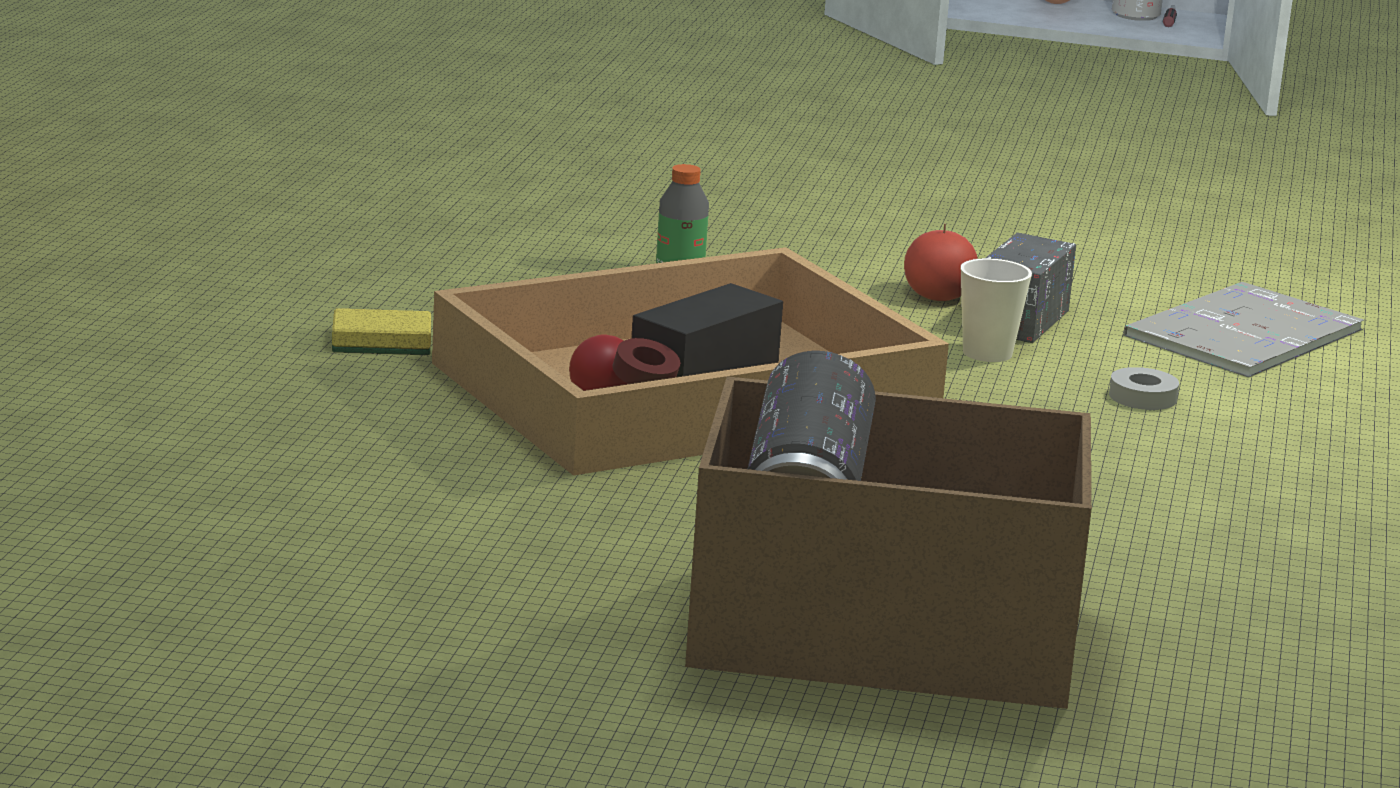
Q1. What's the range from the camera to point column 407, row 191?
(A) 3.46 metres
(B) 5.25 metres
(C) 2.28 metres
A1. (A) 3.46 metres

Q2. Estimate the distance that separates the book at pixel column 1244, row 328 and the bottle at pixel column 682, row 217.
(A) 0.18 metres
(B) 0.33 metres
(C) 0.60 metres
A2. (C) 0.60 metres

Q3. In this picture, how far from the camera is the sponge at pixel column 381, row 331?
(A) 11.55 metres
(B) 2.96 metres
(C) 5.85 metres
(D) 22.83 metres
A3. (B) 2.96 metres

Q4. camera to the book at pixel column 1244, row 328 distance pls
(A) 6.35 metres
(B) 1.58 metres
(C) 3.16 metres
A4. (C) 3.16 metres

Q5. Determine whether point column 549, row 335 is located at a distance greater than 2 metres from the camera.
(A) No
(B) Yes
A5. (B) Yes

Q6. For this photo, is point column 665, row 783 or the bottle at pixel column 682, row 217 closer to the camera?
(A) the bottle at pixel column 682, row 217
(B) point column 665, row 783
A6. (B) point column 665, row 783

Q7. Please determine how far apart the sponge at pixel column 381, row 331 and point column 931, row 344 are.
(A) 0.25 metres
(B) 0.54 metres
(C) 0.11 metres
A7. (B) 0.54 metres

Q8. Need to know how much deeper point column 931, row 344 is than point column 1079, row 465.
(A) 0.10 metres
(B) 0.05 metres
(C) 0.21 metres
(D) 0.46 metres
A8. (D) 0.46 metres

